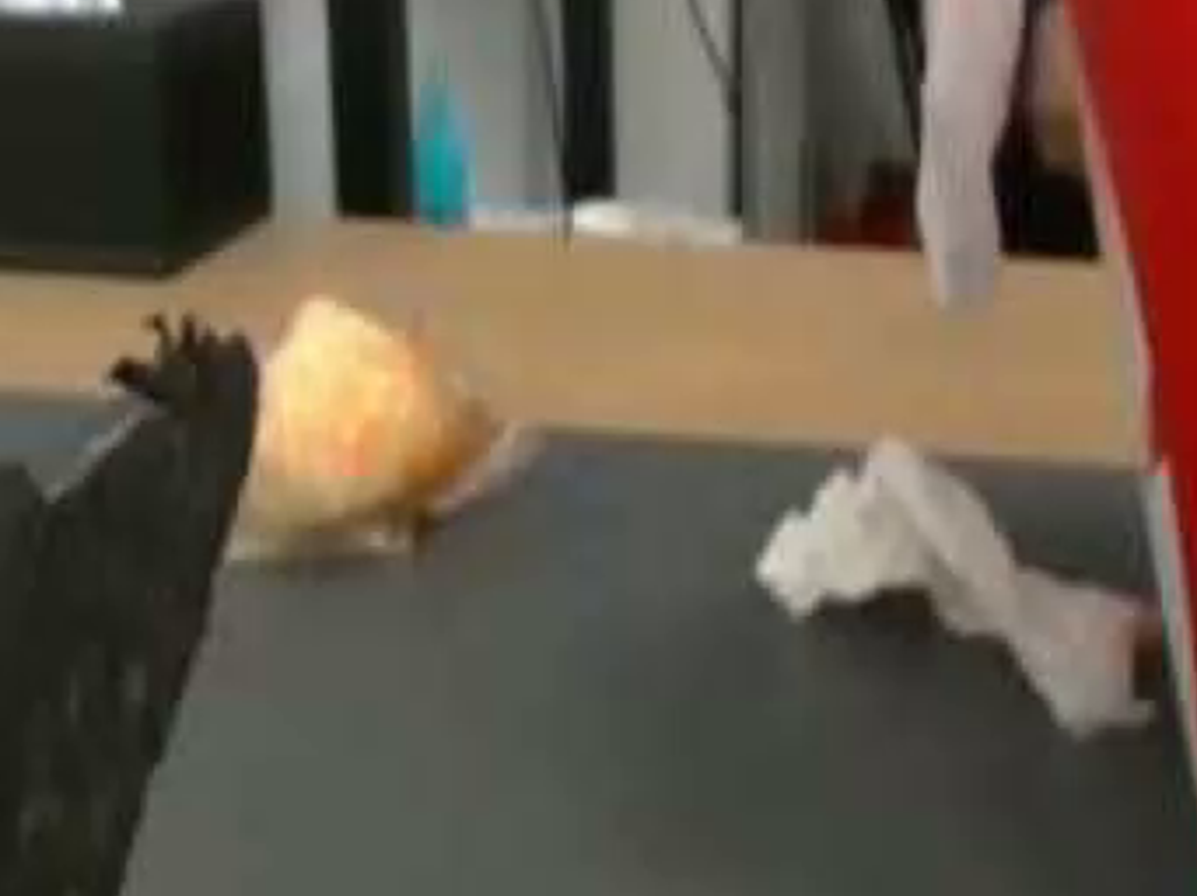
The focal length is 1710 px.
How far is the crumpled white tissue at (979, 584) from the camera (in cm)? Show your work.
Real size ≈ 12.1 cm
Edges: (801, 508), (1139, 653)
Size in pixels = √((1139 − 801)² + (653 − 508)²) = 368 px
Depth = focal length × real size / size in pixels = 1710 × 12.1 / 368 = 56.2 cm
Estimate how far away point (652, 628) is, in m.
0.537
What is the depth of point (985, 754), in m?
0.478
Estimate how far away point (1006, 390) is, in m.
0.734
